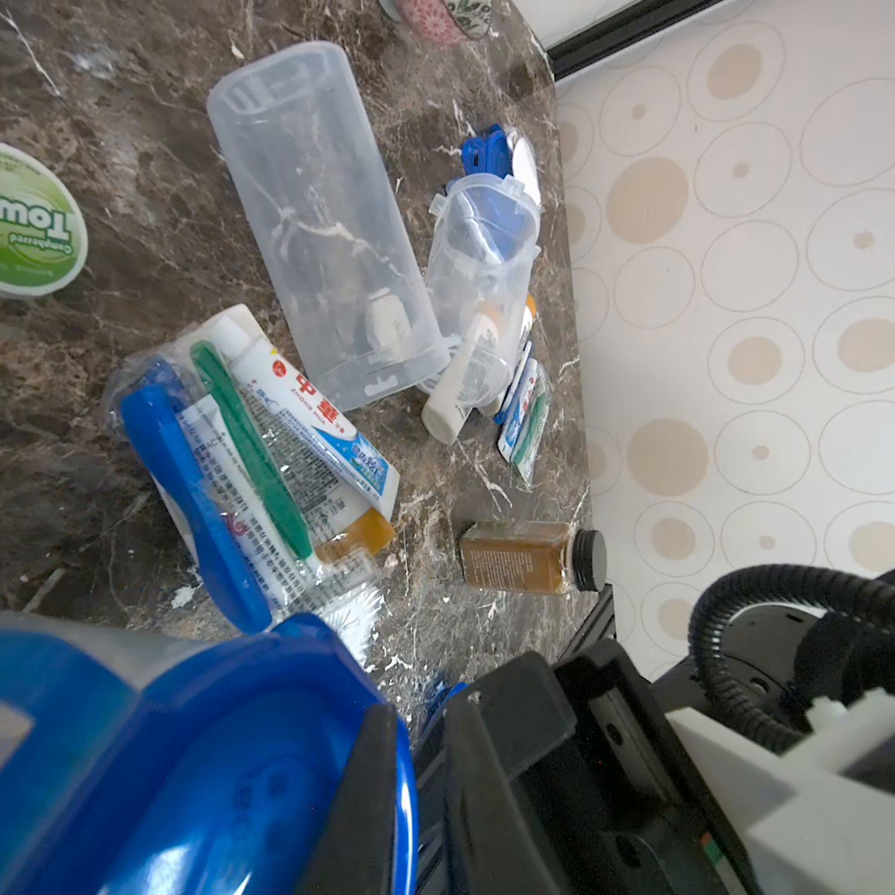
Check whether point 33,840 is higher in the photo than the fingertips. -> No
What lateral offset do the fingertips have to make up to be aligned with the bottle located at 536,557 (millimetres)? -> Right: 89 millimeters
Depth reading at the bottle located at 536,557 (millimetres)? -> 374 millimeters
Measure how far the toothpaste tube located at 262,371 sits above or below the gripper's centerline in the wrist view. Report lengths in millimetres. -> Up: 25 millimeters
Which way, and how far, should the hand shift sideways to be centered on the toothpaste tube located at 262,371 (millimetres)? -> Left: 60 millimeters
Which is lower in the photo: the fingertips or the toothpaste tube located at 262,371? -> The fingertips
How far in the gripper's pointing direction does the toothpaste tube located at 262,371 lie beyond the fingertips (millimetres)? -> 123 millimeters
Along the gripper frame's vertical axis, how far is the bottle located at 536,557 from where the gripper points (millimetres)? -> Down: 149 millimeters
